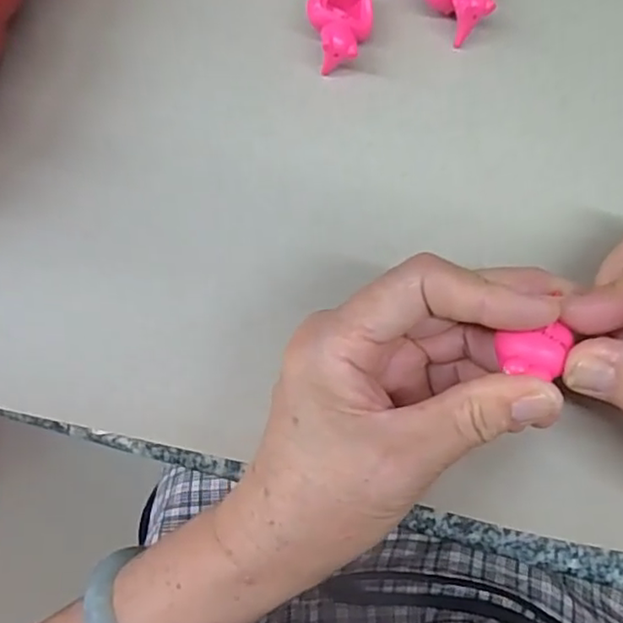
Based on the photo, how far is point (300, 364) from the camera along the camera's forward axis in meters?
0.194

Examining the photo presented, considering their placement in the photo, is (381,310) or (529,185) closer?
(381,310)

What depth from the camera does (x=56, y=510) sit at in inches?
43.63

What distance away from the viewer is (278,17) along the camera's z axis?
26.4cm

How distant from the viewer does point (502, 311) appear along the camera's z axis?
7.47 inches

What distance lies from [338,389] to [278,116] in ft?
0.417

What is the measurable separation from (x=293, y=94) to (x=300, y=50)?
0.060ft

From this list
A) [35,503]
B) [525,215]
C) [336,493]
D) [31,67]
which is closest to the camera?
[336,493]

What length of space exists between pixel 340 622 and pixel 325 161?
0.211 meters

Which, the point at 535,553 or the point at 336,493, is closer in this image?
the point at 336,493

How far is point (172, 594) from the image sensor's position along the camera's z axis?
0.696ft

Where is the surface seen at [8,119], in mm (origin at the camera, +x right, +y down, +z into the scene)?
(-127, -80, 273)

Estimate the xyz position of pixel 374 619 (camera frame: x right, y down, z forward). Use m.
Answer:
(0.030, 0.147, 0.286)

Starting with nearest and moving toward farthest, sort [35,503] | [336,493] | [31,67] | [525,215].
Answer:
1. [336,493]
2. [525,215]
3. [31,67]
4. [35,503]

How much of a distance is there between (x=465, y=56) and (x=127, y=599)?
24.6 centimetres

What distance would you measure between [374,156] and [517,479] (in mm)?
142

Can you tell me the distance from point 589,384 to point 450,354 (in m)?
0.050

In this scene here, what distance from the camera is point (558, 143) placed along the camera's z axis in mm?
245

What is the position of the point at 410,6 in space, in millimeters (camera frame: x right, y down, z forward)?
(41, -123, 262)

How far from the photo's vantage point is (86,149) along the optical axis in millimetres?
271

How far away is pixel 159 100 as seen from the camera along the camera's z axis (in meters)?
0.271

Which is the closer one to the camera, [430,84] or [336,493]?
[336,493]

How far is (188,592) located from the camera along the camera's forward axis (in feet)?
0.689
